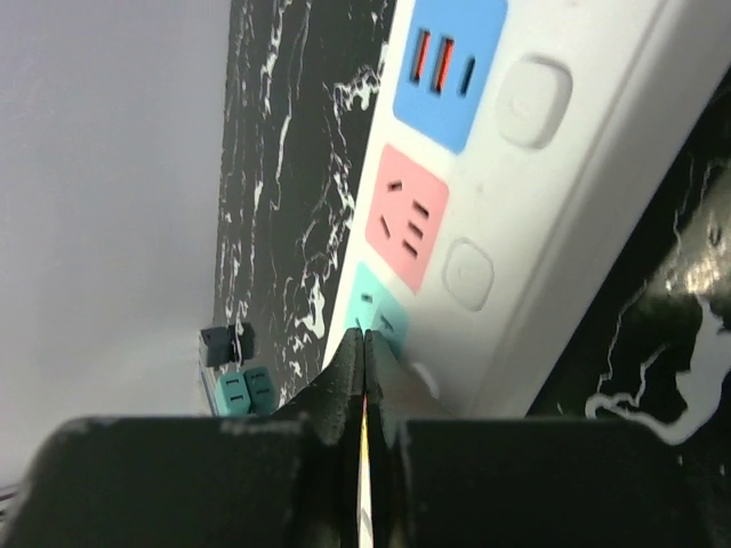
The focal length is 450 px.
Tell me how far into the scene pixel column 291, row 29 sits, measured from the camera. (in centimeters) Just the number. 25.8
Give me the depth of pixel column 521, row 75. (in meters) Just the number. 0.089
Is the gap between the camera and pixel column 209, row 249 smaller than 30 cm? nope
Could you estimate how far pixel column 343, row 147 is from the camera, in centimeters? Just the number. 22.1
